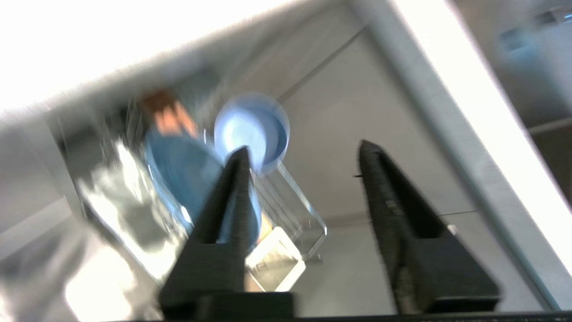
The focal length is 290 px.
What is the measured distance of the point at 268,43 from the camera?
19.02 inches

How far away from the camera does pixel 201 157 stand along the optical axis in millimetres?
423

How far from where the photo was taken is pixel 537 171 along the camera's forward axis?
377 mm

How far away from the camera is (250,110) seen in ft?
1.612

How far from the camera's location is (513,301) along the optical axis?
1.515 ft

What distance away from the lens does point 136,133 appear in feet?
1.531

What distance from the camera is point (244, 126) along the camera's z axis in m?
0.490

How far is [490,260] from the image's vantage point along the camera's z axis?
449mm

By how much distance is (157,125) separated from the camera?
0.453 m
